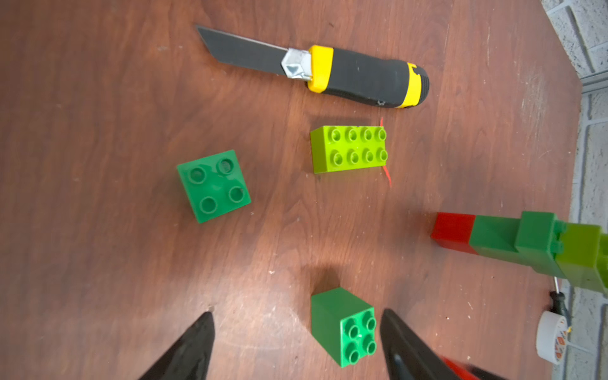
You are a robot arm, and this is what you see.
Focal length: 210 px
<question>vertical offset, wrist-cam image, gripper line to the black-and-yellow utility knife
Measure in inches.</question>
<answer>Go 3.7in up.</answer>
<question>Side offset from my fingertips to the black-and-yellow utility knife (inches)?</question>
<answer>0.9in to the right, approximately.</answer>
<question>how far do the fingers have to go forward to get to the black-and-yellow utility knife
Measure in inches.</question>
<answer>4.6in or so.</answer>
